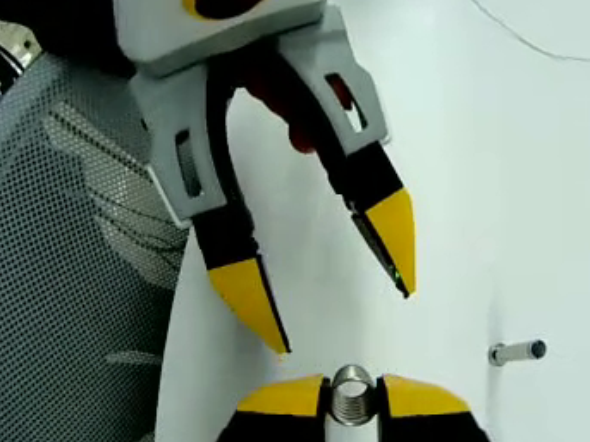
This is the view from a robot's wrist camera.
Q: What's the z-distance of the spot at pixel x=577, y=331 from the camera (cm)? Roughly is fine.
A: 20 centimetres
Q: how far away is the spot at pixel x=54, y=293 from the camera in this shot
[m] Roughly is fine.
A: 0.22 metres
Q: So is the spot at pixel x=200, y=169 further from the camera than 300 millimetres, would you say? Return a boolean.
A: False
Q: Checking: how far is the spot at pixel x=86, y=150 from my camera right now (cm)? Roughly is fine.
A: 24 centimetres
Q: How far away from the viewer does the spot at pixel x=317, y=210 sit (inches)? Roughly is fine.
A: 11 inches
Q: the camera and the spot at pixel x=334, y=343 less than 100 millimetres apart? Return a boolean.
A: False
